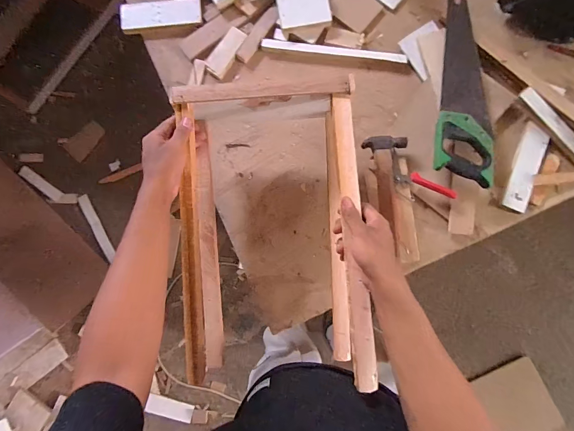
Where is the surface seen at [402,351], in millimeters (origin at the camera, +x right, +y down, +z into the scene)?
(147, 175, 412)

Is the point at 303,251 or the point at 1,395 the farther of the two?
the point at 1,395

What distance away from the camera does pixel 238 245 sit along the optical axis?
69.4 centimetres

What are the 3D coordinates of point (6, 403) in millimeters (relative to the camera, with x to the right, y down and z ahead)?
(-1176, 787, 1292)

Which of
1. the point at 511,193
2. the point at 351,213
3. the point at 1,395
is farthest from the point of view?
the point at 1,395

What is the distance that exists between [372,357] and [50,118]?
177.4 centimetres

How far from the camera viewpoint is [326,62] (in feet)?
2.425

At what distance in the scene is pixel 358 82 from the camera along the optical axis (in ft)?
2.436

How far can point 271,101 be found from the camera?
554mm

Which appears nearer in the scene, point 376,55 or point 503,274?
point 376,55

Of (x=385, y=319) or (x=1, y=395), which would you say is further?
(x=1, y=395)

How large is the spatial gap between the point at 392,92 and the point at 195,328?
0.651 meters

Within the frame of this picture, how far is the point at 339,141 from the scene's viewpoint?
511mm

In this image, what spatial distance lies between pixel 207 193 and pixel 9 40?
1373 mm

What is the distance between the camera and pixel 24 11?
122.6 cm

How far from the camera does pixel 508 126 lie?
0.713 m

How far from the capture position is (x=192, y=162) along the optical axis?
519mm

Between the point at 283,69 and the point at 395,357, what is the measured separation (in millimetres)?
625

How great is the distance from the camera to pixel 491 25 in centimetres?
71.0

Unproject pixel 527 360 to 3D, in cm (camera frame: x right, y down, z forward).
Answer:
(102.3, 61.7, 138.5)

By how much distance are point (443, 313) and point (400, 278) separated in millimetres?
1300

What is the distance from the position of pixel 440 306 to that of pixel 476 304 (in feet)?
0.496

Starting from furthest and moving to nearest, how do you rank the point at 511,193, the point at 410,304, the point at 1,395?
the point at 1,395
the point at 511,193
the point at 410,304
